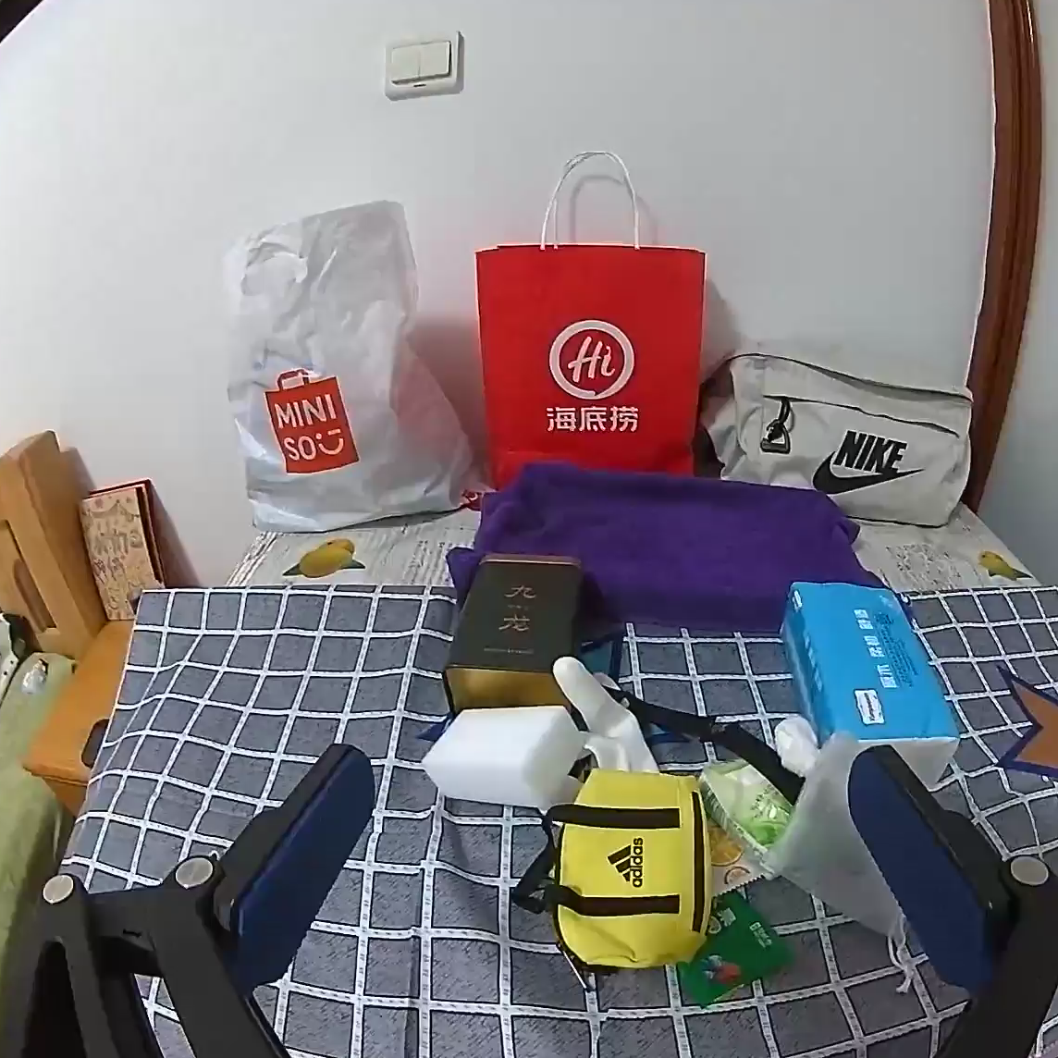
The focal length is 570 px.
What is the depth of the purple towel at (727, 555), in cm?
51.4
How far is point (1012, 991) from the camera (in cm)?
4.3
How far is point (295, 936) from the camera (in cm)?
6.8
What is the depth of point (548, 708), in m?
0.301
